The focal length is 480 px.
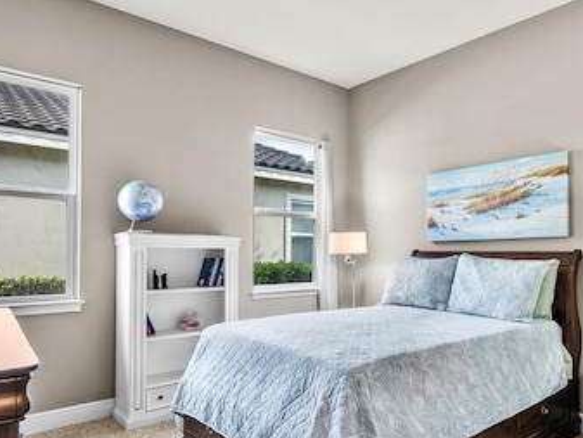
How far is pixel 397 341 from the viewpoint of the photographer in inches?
85.6

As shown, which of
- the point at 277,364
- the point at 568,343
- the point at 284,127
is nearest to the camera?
the point at 277,364

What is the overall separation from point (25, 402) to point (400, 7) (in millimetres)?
3349

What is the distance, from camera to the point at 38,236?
345cm

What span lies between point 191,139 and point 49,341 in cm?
180

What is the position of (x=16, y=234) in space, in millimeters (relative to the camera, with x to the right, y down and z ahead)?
(-1779, 122, 3379)

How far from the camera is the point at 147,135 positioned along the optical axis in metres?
3.80

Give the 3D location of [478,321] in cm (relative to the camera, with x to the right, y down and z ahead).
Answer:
(116, 64, 278)

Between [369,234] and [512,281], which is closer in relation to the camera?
[512,281]

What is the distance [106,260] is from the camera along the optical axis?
357cm

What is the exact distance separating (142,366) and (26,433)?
0.80 meters

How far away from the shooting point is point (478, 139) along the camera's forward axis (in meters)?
3.75

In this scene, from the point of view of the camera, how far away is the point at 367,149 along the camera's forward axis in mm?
4806

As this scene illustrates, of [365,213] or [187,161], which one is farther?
[365,213]

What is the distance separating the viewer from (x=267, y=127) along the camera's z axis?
448 cm

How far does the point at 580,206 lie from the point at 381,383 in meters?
2.16

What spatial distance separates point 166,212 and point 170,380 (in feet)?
4.17

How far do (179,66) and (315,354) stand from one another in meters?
2.84

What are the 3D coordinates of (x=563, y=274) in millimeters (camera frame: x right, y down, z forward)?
(1827, 372, 2968)

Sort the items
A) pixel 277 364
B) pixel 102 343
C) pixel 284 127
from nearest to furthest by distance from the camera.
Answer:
pixel 277 364 < pixel 102 343 < pixel 284 127

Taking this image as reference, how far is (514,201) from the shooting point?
3.39 m

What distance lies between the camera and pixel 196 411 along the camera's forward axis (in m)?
2.46
